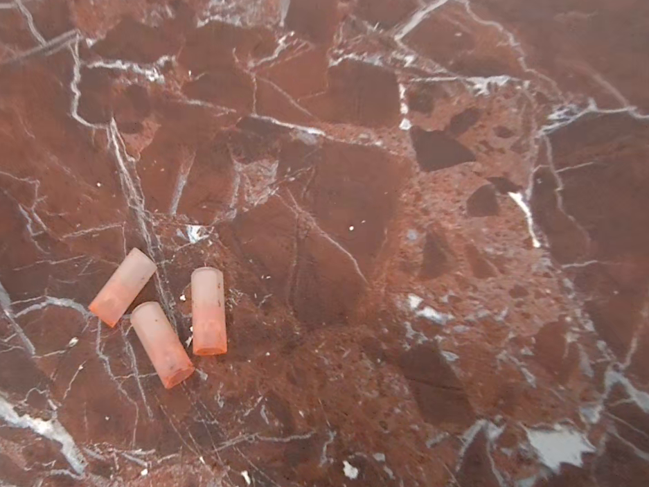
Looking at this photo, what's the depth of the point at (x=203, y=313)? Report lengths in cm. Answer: Around 20.5 centimeters.
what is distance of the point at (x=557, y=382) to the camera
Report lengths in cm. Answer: It's about 21.4 centimeters away.
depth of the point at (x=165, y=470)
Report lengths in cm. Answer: Close to 19.1 centimeters.
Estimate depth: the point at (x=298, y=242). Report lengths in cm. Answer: I'd say 23.3 centimeters.
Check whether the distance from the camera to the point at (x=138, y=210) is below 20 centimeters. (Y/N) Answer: N
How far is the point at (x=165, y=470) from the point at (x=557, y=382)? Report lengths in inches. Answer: Close to 6.5 inches.
